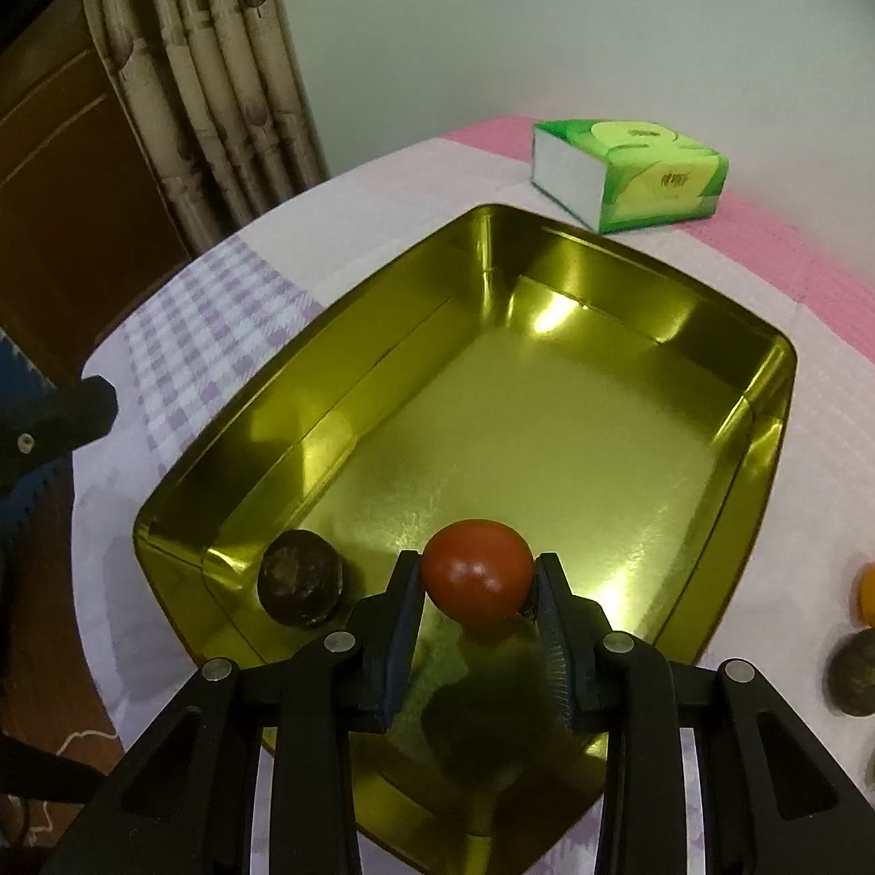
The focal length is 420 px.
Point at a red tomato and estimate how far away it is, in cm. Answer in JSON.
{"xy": [476, 563], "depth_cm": 10.5}
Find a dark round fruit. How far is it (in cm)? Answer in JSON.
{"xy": [300, 575], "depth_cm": 13.1}
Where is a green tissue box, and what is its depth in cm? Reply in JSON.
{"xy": [614, 174], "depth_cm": 21.1}
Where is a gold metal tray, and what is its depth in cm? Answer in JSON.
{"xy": [525, 371], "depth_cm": 19.2}
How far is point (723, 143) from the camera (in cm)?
27.2
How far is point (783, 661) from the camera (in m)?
0.122
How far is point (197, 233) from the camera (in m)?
0.724
